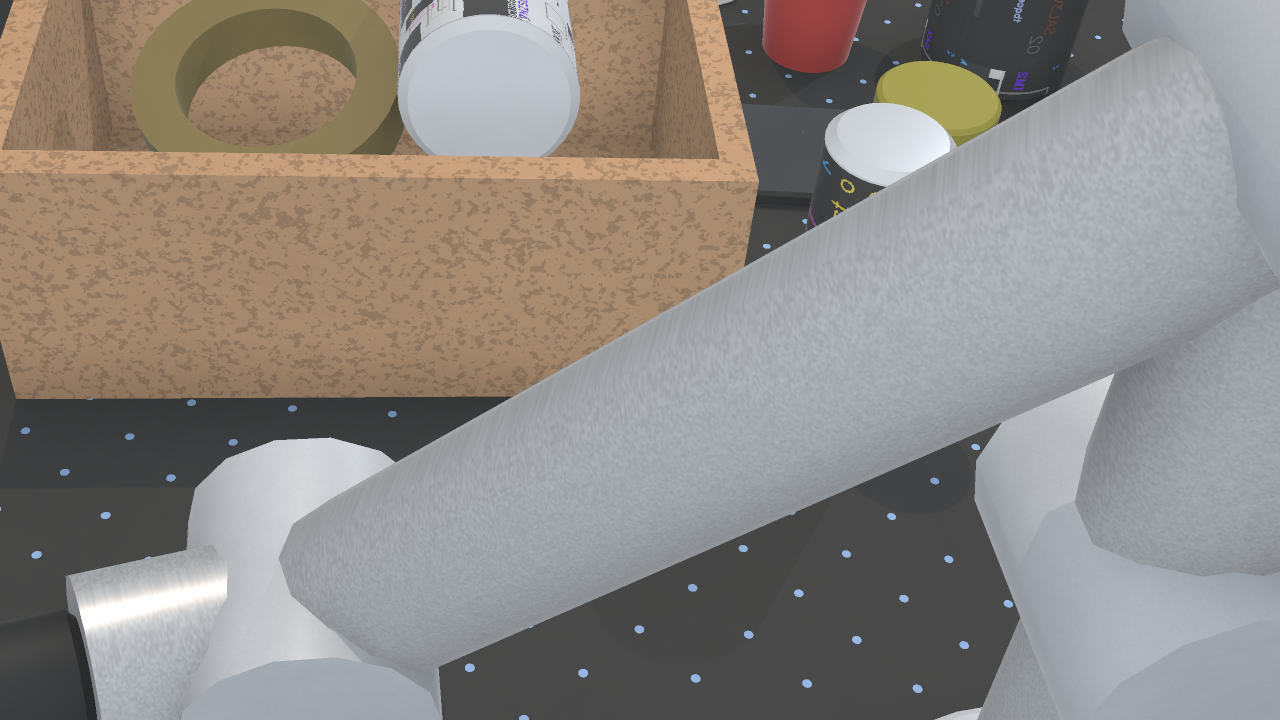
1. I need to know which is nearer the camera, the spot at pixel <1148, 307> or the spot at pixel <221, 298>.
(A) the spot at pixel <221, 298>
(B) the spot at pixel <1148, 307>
(B) the spot at pixel <1148, 307>
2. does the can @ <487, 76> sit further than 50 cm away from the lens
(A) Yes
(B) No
(A) Yes
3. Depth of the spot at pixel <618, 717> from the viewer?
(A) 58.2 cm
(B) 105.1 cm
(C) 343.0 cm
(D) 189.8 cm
(A) 58.2 cm
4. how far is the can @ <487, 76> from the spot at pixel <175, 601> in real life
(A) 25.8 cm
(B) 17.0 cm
(A) 25.8 cm
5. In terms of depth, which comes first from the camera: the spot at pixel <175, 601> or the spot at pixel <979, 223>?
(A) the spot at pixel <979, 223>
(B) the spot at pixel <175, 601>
(A) the spot at pixel <979, 223>
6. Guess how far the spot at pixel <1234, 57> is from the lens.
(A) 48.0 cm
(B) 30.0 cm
(B) 30.0 cm
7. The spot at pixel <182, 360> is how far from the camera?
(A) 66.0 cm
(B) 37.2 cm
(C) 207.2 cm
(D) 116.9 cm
(A) 66.0 cm
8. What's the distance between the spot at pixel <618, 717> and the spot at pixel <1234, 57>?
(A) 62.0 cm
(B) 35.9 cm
(B) 35.9 cm
